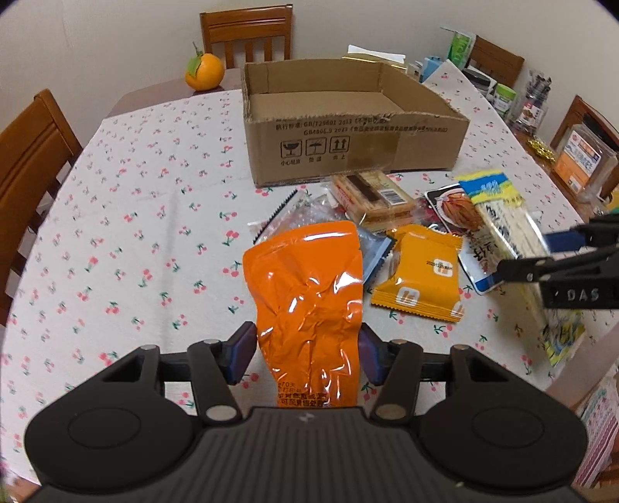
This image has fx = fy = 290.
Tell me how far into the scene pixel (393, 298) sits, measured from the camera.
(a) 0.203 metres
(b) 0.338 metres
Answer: a
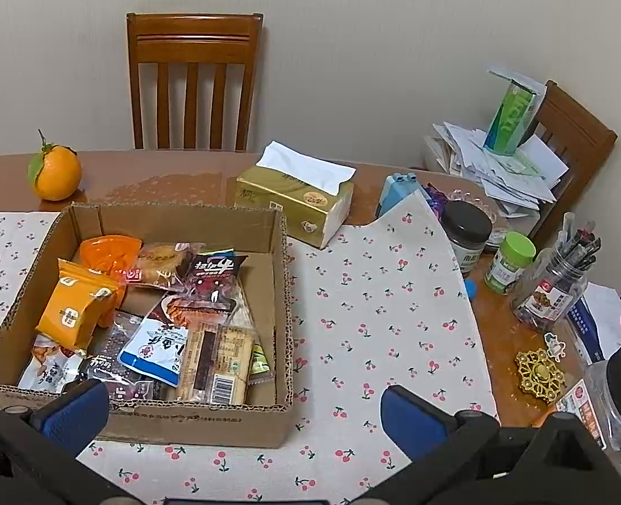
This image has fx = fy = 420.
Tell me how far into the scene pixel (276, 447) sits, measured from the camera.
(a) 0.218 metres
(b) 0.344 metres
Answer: b
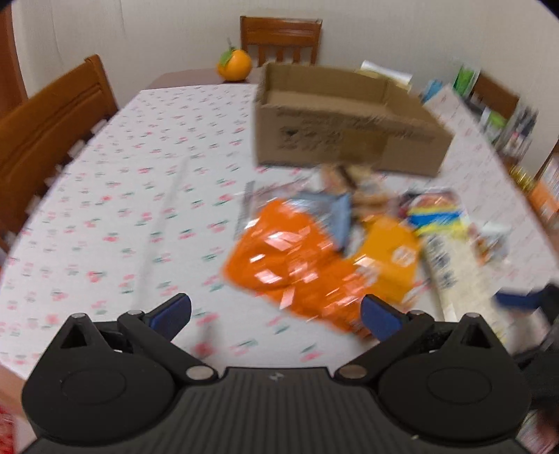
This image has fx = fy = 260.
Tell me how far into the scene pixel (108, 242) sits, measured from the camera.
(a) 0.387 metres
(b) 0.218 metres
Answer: b
